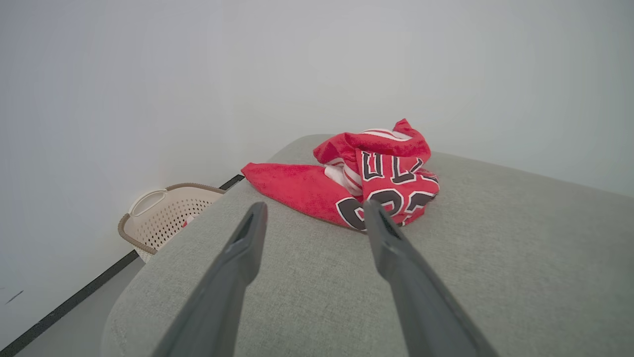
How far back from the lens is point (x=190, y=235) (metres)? It's roughly 0.282 m from the lens.
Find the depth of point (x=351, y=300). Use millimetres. Roughly 215 mm.
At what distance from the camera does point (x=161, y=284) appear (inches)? That's 9.1 in.
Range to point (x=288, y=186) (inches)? About 12.9 in.
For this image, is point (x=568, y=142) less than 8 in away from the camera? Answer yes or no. no
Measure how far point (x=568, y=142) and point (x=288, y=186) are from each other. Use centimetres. That's roughly 63.1 cm.
